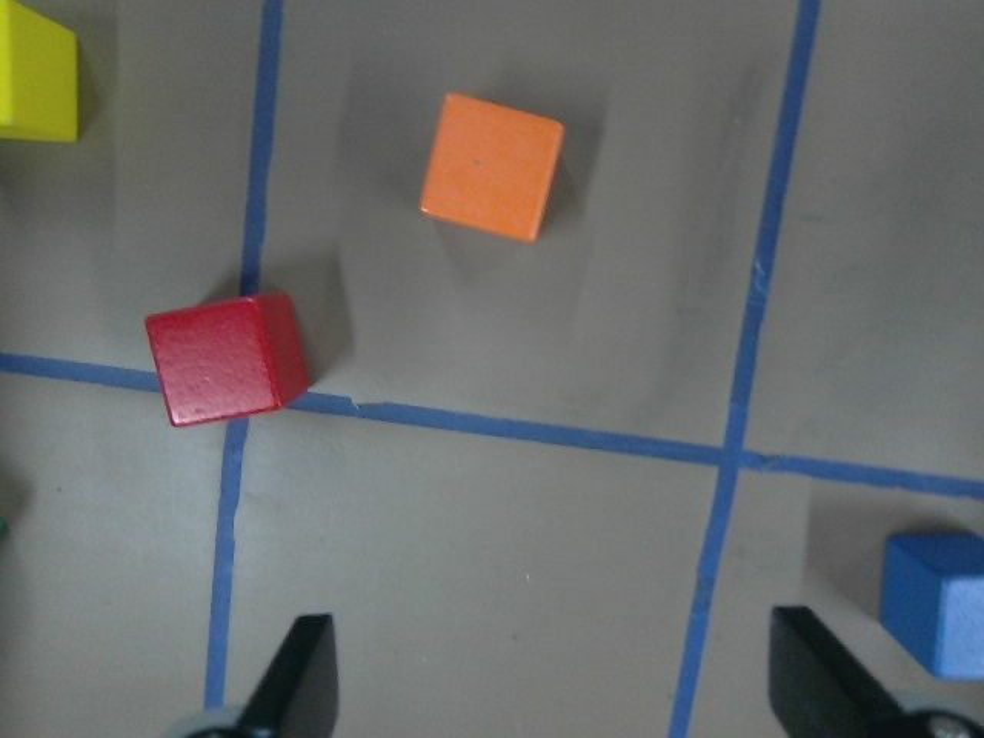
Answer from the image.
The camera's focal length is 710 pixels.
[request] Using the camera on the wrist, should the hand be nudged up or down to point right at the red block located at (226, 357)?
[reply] up
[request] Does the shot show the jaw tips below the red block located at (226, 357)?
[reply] yes
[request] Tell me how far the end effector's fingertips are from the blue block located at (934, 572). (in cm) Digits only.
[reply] 24.9
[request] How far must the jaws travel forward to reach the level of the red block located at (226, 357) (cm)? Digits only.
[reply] 14.4
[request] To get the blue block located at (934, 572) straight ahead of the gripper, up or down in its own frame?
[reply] down
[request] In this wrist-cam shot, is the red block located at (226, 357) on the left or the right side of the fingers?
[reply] left
